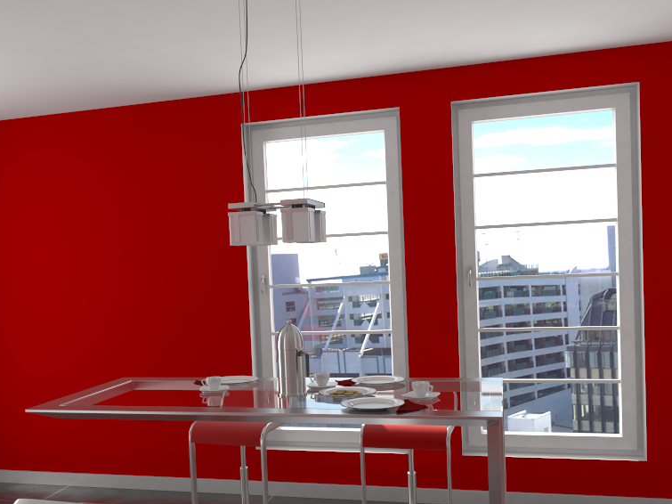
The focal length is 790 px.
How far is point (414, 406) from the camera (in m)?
2.626
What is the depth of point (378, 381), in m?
3.185
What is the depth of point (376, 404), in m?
2.674
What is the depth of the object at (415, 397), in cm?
281.4
